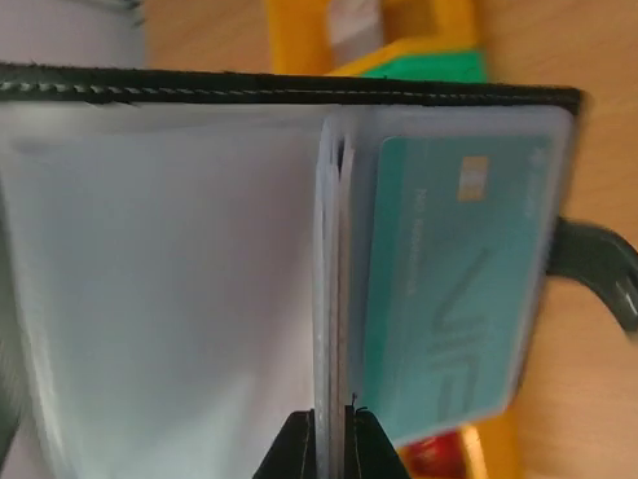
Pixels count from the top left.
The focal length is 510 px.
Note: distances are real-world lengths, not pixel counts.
How much distance lies between point (x=539, y=350) and point (x=377, y=451), point to point? No need to be exact. Answer in a sentence.

The estimated distance from point (x=377, y=451) to point (x=539, y=350) is 0.39 m.

Does point (x=364, y=26) appear closer to the camera than point (x=254, y=200) in this picture?

No

depth of point (x=207, y=190)
No need to be exact. Answer in a sentence.

Looking through the camera, point (x=207, y=190) is about 0.10 m away.

What's the range from the camera to point (x=377, y=451)? No need to be exact. Answer in a sentence.

The camera sees point (x=377, y=451) at a depth of 0.07 m.

